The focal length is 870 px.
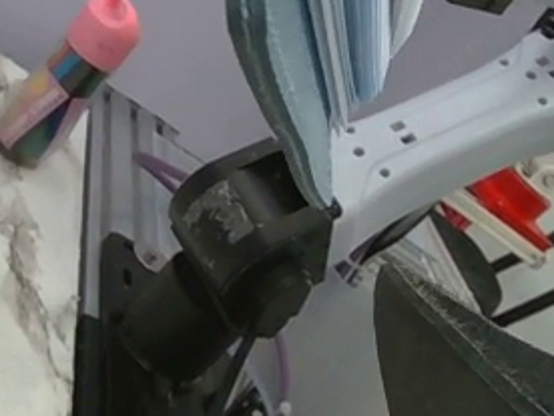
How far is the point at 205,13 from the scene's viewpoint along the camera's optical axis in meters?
0.746

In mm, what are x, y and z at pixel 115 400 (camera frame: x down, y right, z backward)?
(106, -90, -476)

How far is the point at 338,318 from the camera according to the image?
0.781 meters

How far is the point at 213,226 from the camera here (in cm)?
46.7

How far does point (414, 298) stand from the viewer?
0.415 ft

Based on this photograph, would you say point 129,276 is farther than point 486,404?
Yes

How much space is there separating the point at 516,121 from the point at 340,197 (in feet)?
0.383

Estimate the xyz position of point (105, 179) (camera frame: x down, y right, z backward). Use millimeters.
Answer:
(-22, -134, -662)

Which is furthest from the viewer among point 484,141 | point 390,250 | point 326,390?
point 390,250

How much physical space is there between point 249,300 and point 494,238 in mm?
1126

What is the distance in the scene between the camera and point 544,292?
1.685 metres

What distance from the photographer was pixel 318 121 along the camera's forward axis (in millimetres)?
108

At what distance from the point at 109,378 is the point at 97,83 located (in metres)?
0.198

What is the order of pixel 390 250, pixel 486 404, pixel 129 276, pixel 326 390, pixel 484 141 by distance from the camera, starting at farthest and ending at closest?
1. pixel 390 250
2. pixel 326 390
3. pixel 129 276
4. pixel 484 141
5. pixel 486 404

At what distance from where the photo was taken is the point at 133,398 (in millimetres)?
489

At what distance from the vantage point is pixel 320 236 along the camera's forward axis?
0.463m

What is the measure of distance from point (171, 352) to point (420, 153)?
180mm

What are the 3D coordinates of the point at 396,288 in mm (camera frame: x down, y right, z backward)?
(12, 18, -136)

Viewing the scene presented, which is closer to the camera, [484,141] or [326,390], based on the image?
[484,141]

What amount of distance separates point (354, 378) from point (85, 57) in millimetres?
345

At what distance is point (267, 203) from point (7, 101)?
0.910ft

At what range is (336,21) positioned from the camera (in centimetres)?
9.9
